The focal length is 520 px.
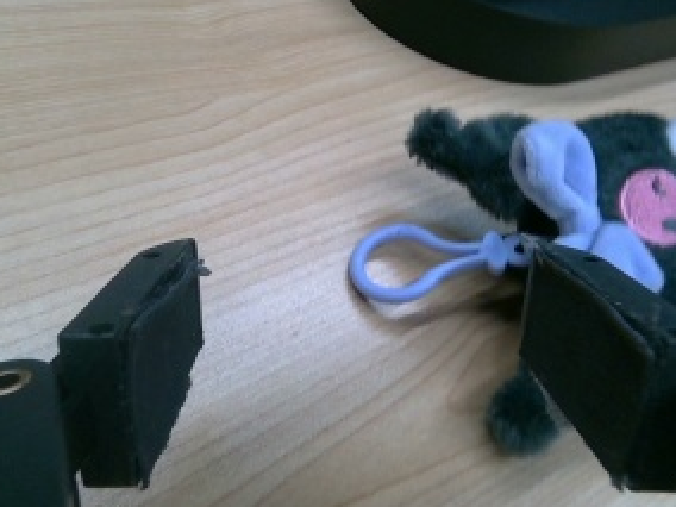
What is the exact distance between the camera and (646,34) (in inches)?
9.55

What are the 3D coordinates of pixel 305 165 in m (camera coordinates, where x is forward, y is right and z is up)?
(0.177, -0.011, 0.030)

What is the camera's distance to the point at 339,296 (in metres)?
0.15

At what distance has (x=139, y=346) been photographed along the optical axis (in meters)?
0.07

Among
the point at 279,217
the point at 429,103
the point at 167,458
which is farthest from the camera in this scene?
the point at 429,103

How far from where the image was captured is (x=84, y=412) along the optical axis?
6.7cm

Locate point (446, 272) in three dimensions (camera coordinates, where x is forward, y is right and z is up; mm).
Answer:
(147, 30, -5)

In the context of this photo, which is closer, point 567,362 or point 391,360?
point 567,362

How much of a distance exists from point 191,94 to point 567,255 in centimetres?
14.5

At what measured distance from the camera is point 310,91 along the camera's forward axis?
7.90 inches

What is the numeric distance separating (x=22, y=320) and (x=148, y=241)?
0.124ft

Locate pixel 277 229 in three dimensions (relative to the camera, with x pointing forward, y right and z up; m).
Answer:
(0.158, -0.019, 0.007)

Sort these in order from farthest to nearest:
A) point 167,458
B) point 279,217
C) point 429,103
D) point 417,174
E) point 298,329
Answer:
point 429,103
point 417,174
point 279,217
point 298,329
point 167,458

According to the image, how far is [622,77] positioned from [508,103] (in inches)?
3.06

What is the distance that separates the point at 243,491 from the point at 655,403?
8.4cm

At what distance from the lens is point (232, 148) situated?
17.4 cm

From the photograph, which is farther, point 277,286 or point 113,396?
point 277,286

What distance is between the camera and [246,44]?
0.21 meters

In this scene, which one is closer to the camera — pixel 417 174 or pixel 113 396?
pixel 113 396

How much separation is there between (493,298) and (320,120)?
0.09 m

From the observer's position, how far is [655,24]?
240 mm

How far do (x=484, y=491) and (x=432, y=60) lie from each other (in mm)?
178

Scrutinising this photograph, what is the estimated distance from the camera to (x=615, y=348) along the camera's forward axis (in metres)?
0.07
